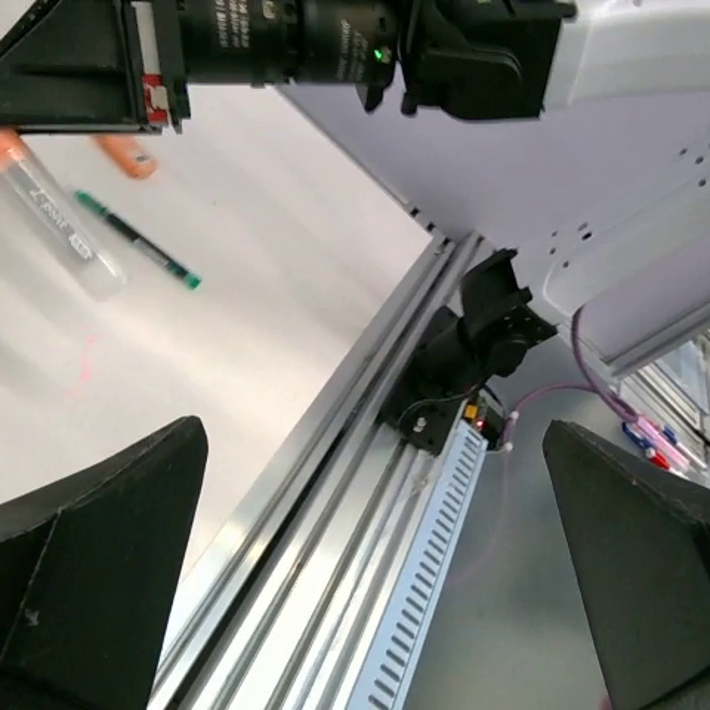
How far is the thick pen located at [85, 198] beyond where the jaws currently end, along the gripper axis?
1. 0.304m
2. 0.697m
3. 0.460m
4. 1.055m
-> 1
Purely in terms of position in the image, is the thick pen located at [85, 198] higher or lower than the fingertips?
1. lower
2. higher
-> 2
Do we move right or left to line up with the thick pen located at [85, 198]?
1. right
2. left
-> 2
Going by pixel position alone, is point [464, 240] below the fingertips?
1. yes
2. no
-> 2
